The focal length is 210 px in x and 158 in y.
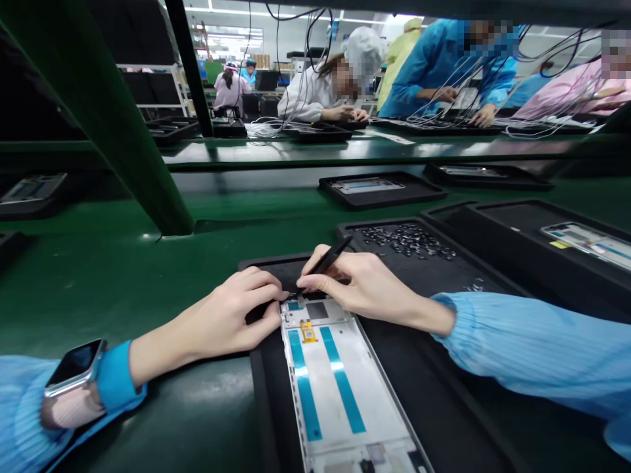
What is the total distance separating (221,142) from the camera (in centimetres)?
71.7

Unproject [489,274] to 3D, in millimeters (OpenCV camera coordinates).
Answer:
(221, 65, 311)

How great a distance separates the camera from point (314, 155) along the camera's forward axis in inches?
45.89

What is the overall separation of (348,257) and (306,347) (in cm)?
11.3

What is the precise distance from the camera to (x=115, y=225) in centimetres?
29.2

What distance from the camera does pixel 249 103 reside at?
2.467m

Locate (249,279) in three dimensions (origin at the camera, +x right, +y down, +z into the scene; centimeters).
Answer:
(-6.3, 5.4, 18.9)

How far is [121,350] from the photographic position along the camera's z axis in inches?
5.46

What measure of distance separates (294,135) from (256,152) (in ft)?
0.544

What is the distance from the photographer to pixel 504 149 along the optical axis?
1.318 meters

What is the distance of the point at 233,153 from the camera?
77.8 cm

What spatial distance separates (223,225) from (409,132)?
47.21 inches

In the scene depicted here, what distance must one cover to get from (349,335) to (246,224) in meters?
0.247

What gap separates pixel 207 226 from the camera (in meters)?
0.319

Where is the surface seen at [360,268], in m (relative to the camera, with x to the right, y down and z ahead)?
(0.035, 0.035, 0.178)

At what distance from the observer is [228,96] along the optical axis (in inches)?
100.78

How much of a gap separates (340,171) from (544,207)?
3.305ft
